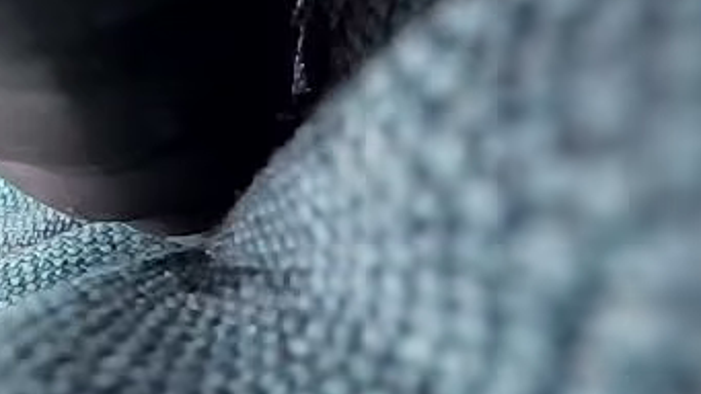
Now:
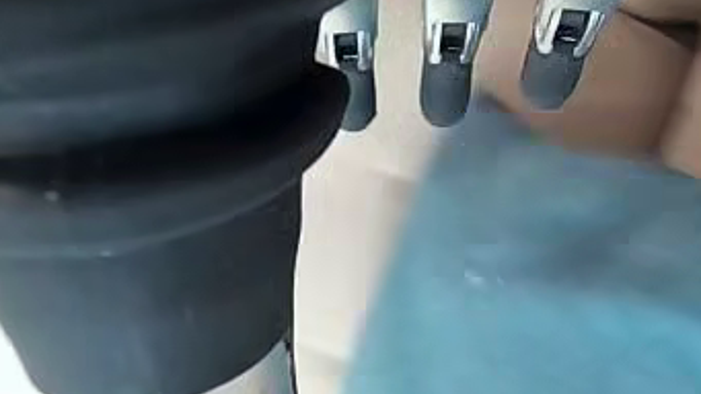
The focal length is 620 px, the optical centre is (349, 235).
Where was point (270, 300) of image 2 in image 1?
on the gripper
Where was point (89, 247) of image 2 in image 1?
moved
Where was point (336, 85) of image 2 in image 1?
on the gripper
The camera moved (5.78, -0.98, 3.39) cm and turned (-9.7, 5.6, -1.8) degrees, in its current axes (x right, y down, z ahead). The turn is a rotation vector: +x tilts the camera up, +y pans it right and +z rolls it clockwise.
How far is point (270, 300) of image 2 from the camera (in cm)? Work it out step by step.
Match in image 1: it moves with the camera, so can't triangulate
Depth: about 8.3 cm
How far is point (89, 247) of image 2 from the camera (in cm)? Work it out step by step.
Match in image 1: it moved, so can't triangulate
Depth: about 6.4 cm
